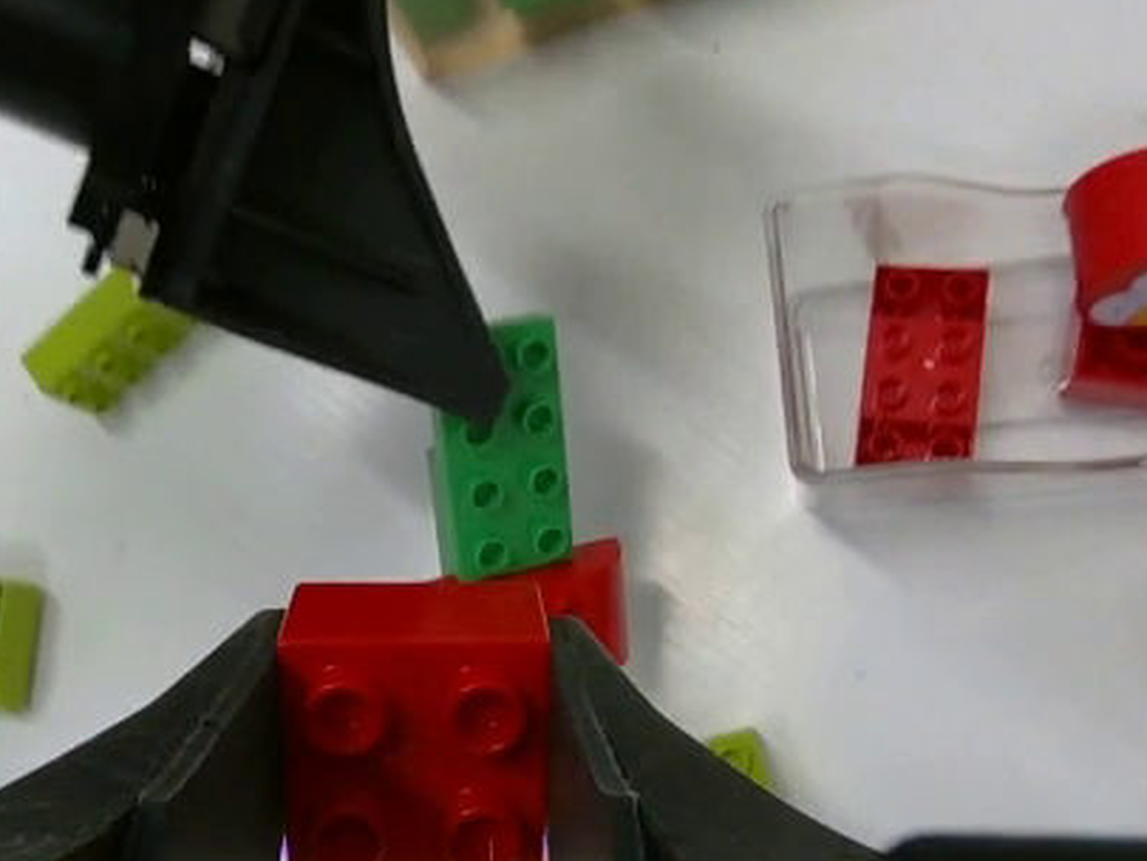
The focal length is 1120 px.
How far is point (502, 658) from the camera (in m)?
0.13
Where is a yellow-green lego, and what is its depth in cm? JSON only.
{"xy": [111, 338], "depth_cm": 38.9}
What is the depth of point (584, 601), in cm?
28.1
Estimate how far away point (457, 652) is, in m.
0.13
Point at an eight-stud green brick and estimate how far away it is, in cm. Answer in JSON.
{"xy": [497, 477], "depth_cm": 27.2}
